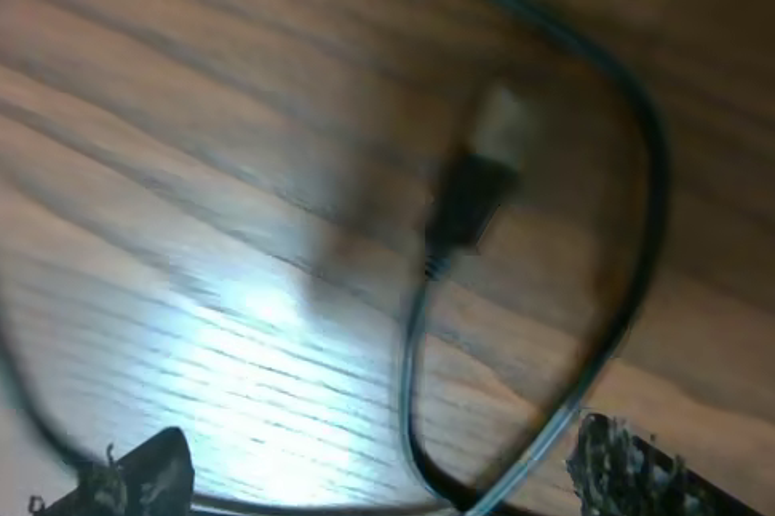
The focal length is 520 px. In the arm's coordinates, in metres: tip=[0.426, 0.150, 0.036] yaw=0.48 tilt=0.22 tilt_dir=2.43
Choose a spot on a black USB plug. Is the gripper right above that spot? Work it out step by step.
Black USB plug: at (481, 173)
Going straight down, the gripper lands at: (383, 381)
Offset right in the image ≈ 0.022 m
Offset up in the image ≈ 0.054 m
Image right, in the arm's axes = (cos(yaw), sin(yaw)) = (cos(0.48), sin(0.48)) = (0.887, 0.462)
Image up, in the arm's axes = (-sin(yaw), cos(yaw)) = (-0.462, 0.887)
Move = offset right · image right + offset up · image up = 0.022 · (0.887, 0.462) + 0.054 · (-0.462, 0.887) = (-0.005, 0.058) m
New position = tip + move = (0.426, 0.150) + (-0.005, 0.058) = (0.421, 0.208) m
Distance to move = √((-0.005)² + 0.058²) = 0.058 m
Lined up (within 0.02 m)? 0.058 ≥ 0.02, so no
